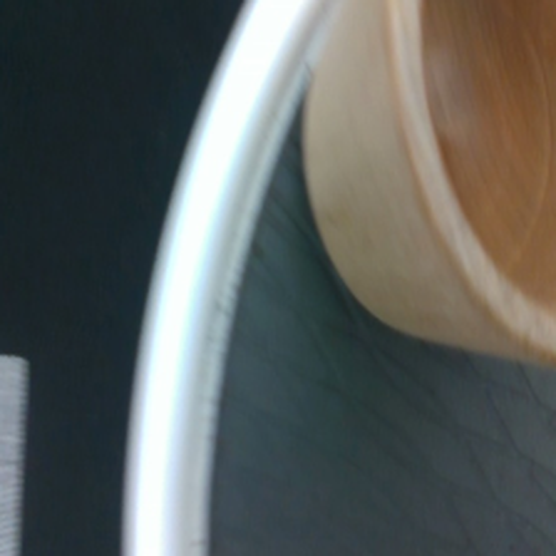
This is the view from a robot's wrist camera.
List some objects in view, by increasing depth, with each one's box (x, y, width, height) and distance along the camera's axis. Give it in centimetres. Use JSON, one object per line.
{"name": "wooden bowl", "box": [305, 0, 251, 360], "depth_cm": 7.8}
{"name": "round metal-rimmed stool", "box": [124, 0, 432, 556], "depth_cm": 14.8}

